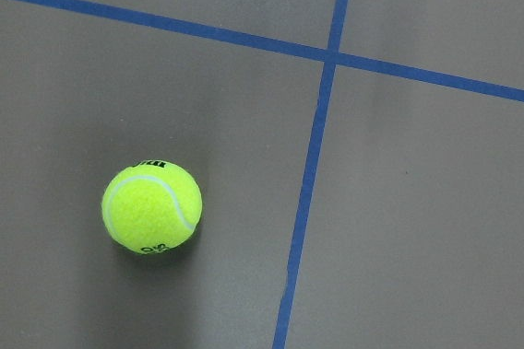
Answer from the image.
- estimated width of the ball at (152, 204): 6.7 cm
